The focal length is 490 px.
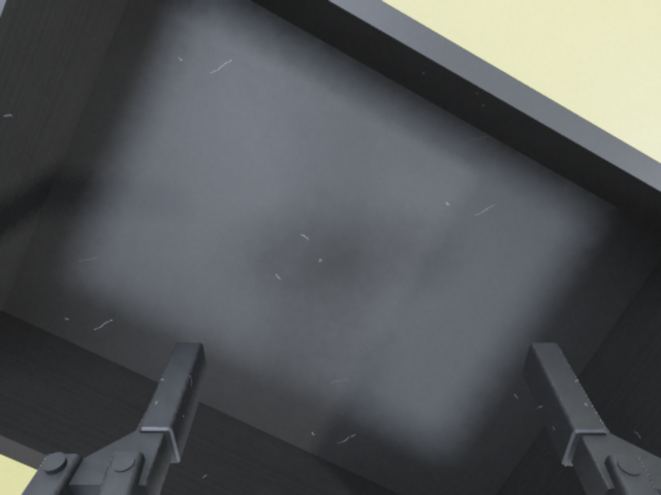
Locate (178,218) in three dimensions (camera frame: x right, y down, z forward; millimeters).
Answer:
(-67, -13, 216)

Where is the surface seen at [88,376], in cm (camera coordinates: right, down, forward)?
(-10.5, 5.6, 21.3)

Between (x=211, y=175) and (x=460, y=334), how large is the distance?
0.13 metres

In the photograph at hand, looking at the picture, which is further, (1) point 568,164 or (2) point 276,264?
(2) point 276,264

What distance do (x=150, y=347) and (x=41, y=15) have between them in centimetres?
14.1

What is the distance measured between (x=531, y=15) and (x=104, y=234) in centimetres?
20.4

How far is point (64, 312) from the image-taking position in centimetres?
22.5

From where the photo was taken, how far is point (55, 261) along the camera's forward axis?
0.22m

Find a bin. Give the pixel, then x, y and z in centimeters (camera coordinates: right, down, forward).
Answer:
(311, 248), at (-0.9, 0.0, 21.9)

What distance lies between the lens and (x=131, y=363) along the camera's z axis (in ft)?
0.76

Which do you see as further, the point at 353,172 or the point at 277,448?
the point at 277,448

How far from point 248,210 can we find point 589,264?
155 mm

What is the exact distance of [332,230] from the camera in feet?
0.71

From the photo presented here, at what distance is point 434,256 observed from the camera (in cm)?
22.0

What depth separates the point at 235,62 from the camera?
20.2cm

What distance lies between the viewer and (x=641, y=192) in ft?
0.53

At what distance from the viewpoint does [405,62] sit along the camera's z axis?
0.16 meters

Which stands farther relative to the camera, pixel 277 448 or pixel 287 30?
pixel 277 448
